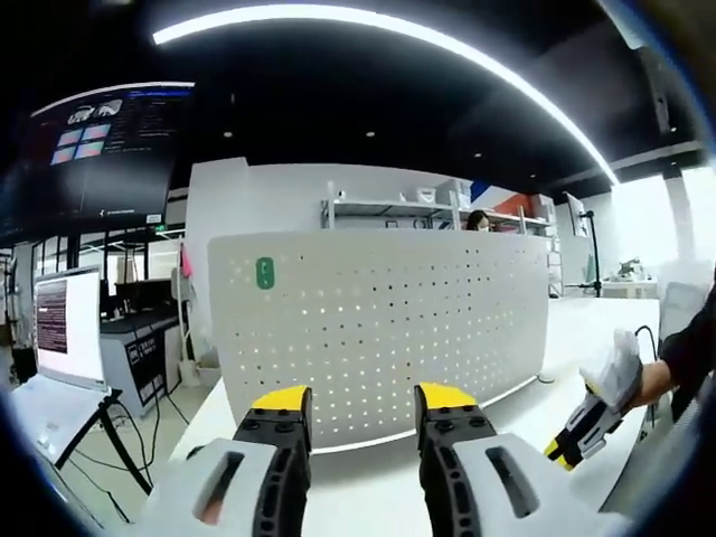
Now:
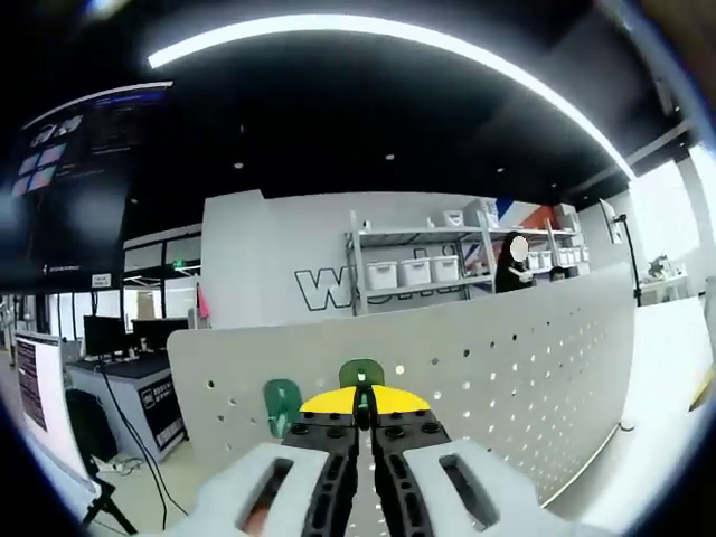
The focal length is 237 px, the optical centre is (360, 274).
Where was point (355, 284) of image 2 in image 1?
hidden
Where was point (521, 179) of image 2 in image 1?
[499, 166]
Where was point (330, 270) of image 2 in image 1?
hidden
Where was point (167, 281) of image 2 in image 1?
[150, 244]
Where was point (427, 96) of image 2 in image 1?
[412, 82]
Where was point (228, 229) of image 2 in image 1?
[212, 194]
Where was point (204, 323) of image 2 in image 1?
[185, 282]
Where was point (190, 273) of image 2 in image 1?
[172, 237]
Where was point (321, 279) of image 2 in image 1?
hidden
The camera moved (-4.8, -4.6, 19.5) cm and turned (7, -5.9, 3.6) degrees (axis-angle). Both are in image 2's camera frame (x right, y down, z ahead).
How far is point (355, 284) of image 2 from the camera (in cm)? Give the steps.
Match in image 1: hidden, so can't triangulate
Depth ≈ 265.3 cm
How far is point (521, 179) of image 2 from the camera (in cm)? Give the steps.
Match in image 1: (499, 166)
Lens distortion: too large to triangulate
Depth ≈ 288.8 cm
